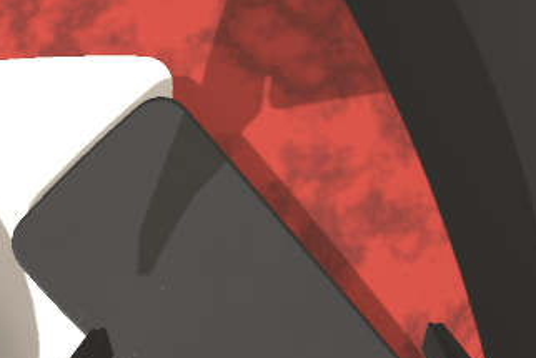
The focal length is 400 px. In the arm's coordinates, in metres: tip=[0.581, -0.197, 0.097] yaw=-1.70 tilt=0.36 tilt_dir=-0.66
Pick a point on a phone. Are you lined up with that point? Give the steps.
Phone: pixel (212, 300)
Where the gripper would land: (251, 311)
Offset right in the image ≈ -0.013 m
Offset up in the image ≈ 0.005 m
Image right, in the arm's axes = (cos(yaw), sin(yaw)) = (cos(-1.70), sin(-1.70)) = (-0.129, -0.992)
Image up, in the arm's axes = (-sin(yaw), cos(yaw)) = (0.992, -0.129)
Move = offset right * image right + offset up * image up = -0.013 * (-0.129, -0.992) + 0.005 * (0.992, -0.129) = (0.007, 0.012) m
Goal = tip + move = (0.581, -0.197) + (0.007, 0.012) = (0.588, -0.185) m
Distance to move = sqrt(0.007^2 + 0.012^2) = 0.014 m
Lined up (within 0.02 m)? 0.014 < 0.02, so yes
